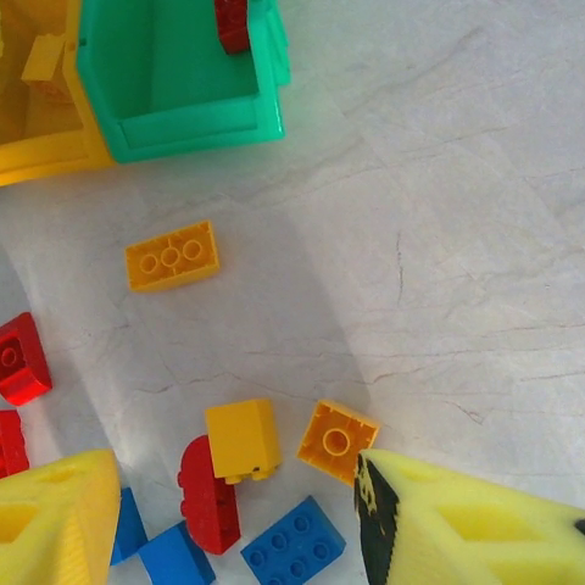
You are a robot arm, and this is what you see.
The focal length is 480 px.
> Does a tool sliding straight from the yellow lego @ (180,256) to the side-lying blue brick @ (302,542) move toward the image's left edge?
no
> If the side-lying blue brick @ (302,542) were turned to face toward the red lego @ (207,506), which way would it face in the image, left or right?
left
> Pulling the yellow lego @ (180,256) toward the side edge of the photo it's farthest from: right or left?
right
